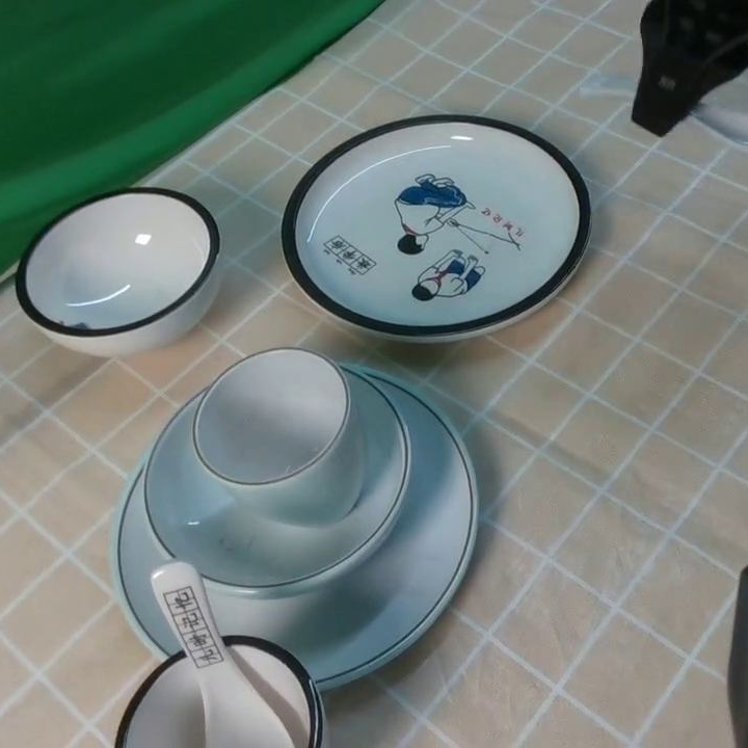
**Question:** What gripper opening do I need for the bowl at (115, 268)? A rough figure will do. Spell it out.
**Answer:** eleven centimetres

